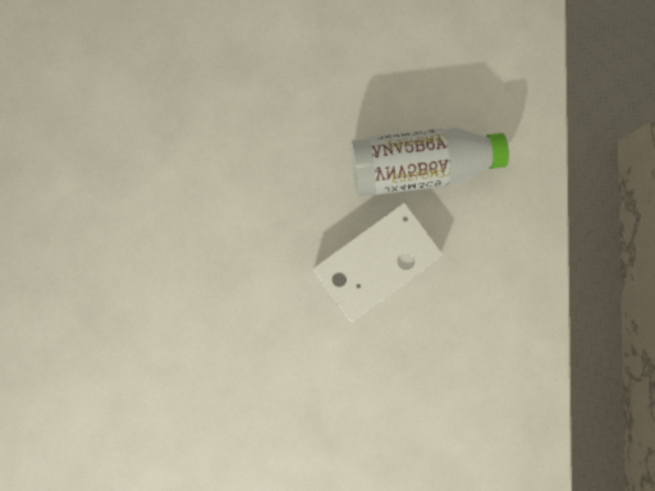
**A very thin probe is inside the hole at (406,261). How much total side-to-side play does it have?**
0.6 inches

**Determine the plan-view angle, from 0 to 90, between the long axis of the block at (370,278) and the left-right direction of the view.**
36 deg

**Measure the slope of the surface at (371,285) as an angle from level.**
0 deg

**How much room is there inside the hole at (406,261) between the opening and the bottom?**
0.2 inches

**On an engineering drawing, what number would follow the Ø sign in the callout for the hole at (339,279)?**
0.5 inches

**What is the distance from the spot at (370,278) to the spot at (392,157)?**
4.1 inches

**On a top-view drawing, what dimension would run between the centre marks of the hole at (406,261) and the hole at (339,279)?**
2.3 inches

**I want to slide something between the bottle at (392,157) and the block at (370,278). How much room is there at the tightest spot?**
0.4 inches

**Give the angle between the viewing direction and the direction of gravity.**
6 deg

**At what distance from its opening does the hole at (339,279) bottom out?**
0.7 inches

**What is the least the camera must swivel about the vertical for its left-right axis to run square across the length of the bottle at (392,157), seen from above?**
83 deg

